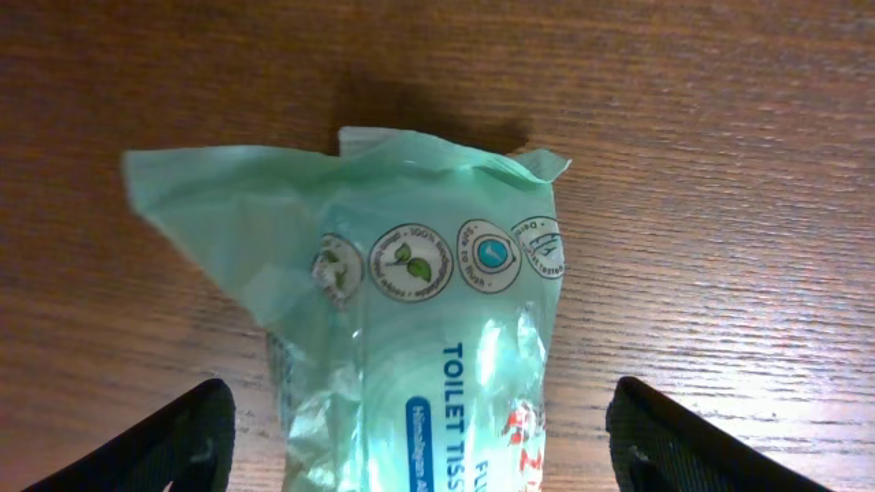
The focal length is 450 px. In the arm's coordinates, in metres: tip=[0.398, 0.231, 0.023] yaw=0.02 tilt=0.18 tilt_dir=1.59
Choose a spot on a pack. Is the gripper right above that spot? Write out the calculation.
Pack: pixel (412, 301)
Where the gripper would land: (435, 404)
Gap right in the image ≈ -0.004 m
Gap up in the image ≈ 0.027 m
Image right, in the arm's axes = (cos(yaw), sin(yaw)) = (cos(0.02), sin(0.02)) = (1.000, 0.020)
Image up, in the arm's axes = (-sin(yaw), cos(yaw)) = (-0.020, 1.000)
Move = gap right × image right + gap up × image up = -0.004 × (1.000, 0.020) + 0.027 × (-0.020, 1.000) = (-0.005, 0.027) m
Target = tip + move = (0.398, 0.231) + (-0.005, 0.027) = (0.393, 0.258) m
Distance to move = √((-0.005)² + 0.027²) = 0.027 m
Lined up (within 0.02 m)? 0.027 ≥ 0.02, so no
